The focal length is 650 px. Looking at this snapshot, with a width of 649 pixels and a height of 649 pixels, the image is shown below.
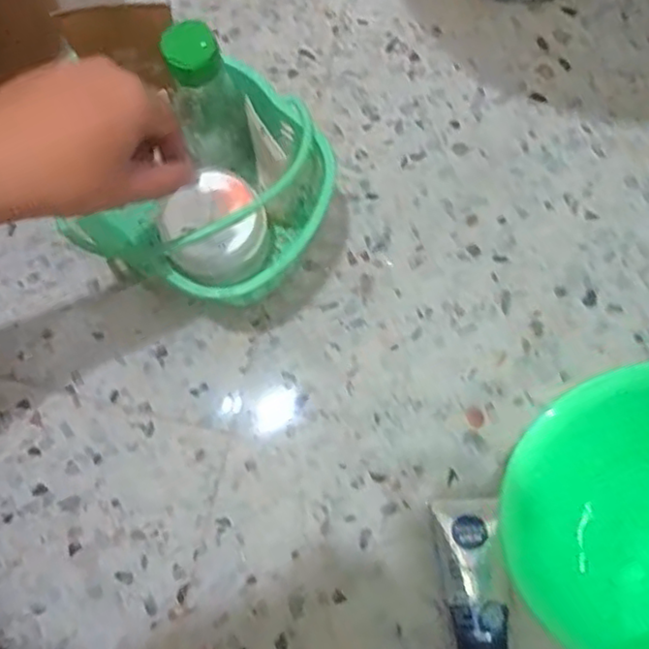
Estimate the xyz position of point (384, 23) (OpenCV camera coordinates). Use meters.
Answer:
(0.056, -0.285, 0.589)

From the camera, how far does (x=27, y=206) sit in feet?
0.938

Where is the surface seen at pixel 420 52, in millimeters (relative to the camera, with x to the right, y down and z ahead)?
(89, -253, 582)

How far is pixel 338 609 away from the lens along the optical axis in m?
0.490

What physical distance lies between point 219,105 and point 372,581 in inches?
14.70

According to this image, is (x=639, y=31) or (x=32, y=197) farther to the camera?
(x=639, y=31)

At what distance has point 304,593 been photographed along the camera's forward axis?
493mm

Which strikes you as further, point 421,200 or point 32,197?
point 421,200

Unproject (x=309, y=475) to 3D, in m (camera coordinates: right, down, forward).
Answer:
(-0.012, 0.114, 0.509)

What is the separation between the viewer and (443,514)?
0.495m

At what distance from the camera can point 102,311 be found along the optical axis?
0.528m

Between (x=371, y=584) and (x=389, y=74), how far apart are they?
0.429 metres

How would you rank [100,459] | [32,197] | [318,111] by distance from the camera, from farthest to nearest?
[318,111], [100,459], [32,197]

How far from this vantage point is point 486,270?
539 mm

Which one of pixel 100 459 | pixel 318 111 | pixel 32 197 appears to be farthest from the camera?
pixel 318 111

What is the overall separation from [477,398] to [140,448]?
266mm

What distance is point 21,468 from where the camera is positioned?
508 millimetres

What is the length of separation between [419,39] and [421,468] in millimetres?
383

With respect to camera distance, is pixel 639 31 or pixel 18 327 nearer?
pixel 18 327

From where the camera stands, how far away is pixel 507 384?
1.708 ft

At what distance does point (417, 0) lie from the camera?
594 mm

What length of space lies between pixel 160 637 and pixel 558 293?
0.403 m

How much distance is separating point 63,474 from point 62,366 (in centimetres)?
8.3
